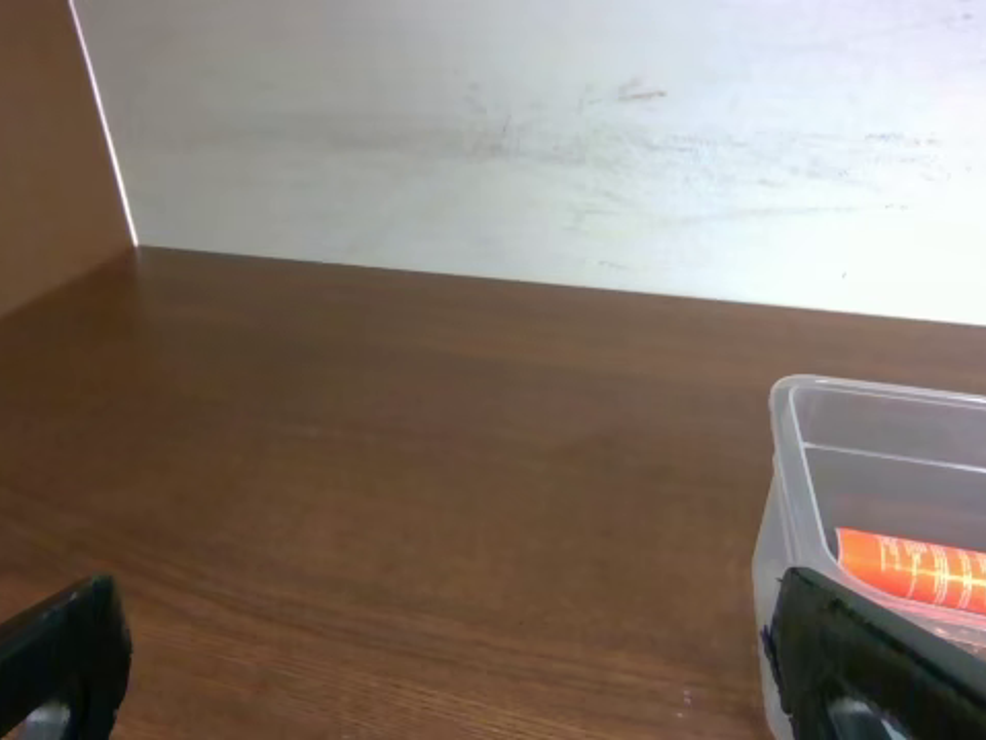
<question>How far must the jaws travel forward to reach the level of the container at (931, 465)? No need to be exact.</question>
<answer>Looks like 17 cm.</answer>
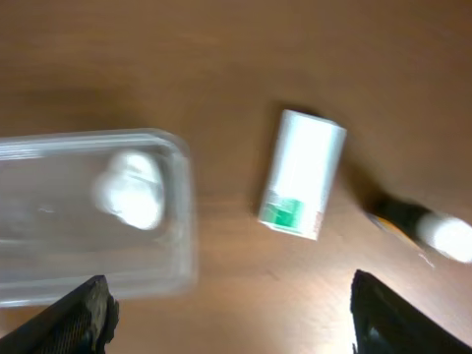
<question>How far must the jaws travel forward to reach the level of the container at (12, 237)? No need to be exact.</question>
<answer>Looks like 22 cm.</answer>
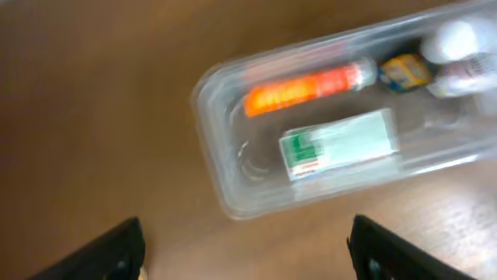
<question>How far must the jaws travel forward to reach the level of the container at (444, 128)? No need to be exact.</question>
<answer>Looks like 22 cm.</answer>
